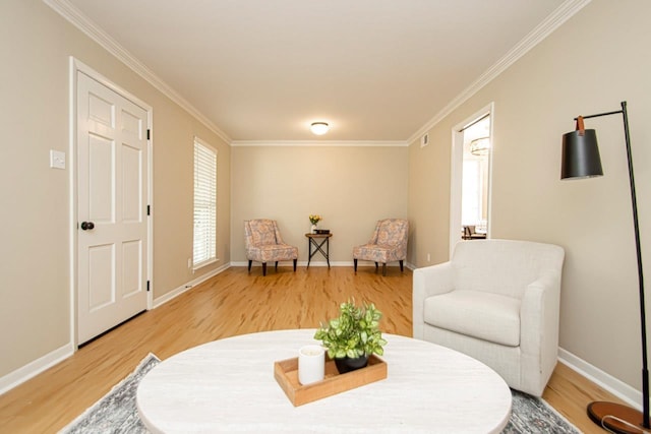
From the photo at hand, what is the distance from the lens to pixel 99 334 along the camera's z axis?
252cm

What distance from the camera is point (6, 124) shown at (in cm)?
177

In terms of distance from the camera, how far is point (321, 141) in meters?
6.00

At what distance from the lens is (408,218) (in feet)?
19.5

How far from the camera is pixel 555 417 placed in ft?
5.00

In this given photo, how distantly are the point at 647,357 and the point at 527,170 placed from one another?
1.44 metres

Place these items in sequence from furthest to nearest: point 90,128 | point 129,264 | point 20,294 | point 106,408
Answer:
point 129,264, point 90,128, point 20,294, point 106,408

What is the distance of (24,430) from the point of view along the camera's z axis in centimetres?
143

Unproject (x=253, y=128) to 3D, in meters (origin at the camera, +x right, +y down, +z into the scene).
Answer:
(-1.18, -1.46, 5.16)

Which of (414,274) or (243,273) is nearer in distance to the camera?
(414,274)

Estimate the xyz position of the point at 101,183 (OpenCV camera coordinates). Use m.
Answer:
(-1.82, -0.27, 2.54)

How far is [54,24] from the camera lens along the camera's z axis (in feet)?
6.82

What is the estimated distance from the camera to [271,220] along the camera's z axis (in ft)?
19.7

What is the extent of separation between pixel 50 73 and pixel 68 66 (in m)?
0.19

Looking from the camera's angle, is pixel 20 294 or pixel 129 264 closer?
pixel 20 294

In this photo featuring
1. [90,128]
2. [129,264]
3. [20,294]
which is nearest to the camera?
[20,294]

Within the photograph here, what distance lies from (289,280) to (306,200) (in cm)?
184

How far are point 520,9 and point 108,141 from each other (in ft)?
10.8

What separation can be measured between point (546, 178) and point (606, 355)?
120 cm

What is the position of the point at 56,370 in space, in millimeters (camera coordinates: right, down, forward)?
(-1707, 975, 1987)

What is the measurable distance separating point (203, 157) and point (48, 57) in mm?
2757

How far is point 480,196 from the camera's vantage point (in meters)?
6.97

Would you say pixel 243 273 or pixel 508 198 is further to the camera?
pixel 243 273
